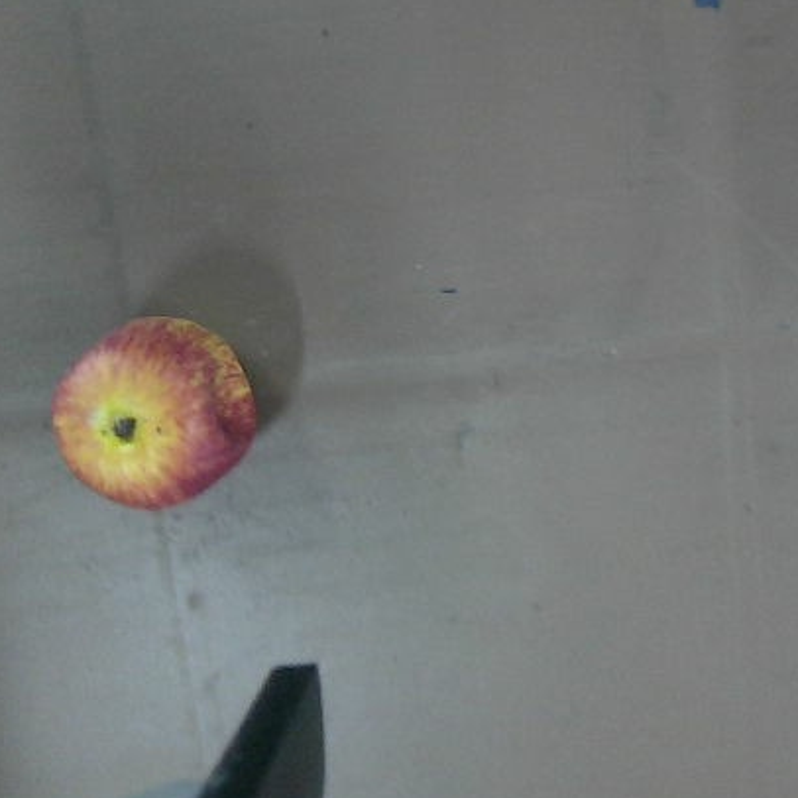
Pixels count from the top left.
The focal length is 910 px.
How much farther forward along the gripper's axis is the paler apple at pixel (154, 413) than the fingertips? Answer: About 162 millimetres.
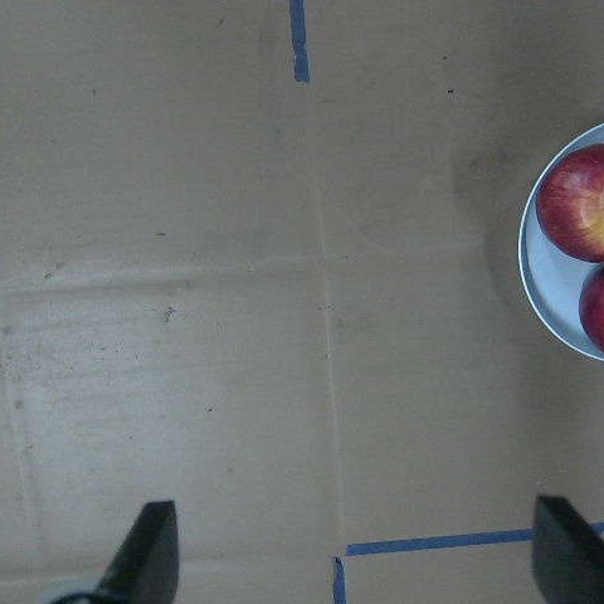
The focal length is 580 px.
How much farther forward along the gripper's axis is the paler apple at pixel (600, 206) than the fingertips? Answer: About 222 millimetres.
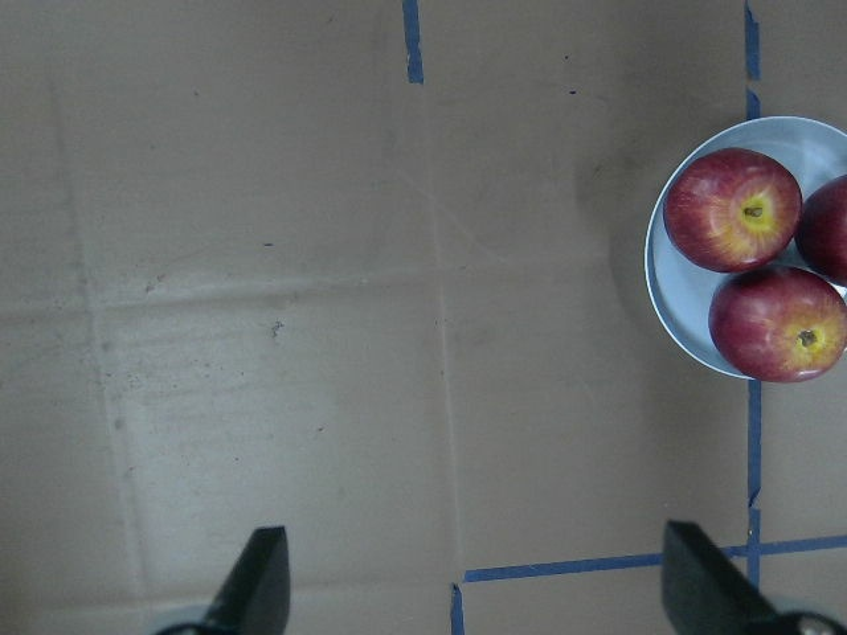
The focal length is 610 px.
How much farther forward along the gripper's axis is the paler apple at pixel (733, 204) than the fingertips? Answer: About 222 millimetres.
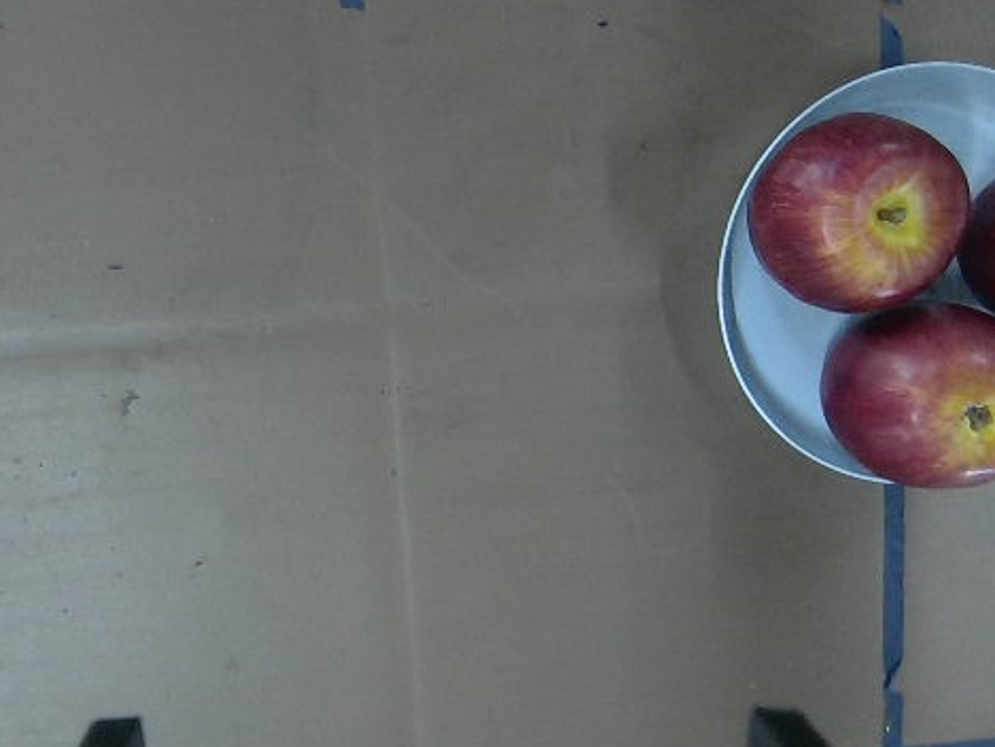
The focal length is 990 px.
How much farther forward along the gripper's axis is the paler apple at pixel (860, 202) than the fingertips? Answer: About 222 millimetres.
